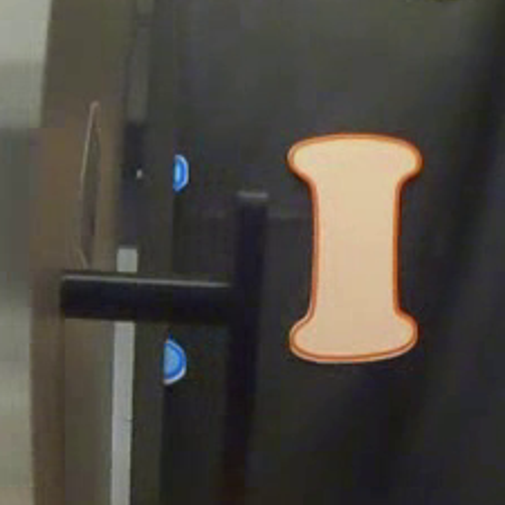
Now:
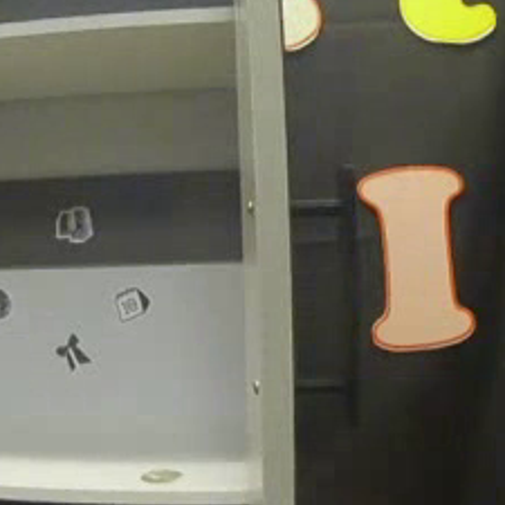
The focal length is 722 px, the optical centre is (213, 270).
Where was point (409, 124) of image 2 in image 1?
[361, 83]
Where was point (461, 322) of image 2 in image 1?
[400, 331]
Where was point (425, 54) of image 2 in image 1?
[390, 1]
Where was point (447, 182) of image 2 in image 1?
[401, 160]
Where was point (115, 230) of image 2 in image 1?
out of view
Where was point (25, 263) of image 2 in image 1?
out of view
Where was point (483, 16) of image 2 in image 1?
out of view
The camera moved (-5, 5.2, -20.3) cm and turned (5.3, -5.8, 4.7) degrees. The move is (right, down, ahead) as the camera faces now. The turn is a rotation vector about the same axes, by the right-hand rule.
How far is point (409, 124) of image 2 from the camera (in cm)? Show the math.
In image 1: (361, 83)
Lens distortion: too large to triangulate
Depth by eye ≈ 105.1 cm
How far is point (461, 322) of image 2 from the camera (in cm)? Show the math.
In image 1: (400, 331)
Lens distortion: too large to triangulate
Depth by eye ≈ 101.5 cm
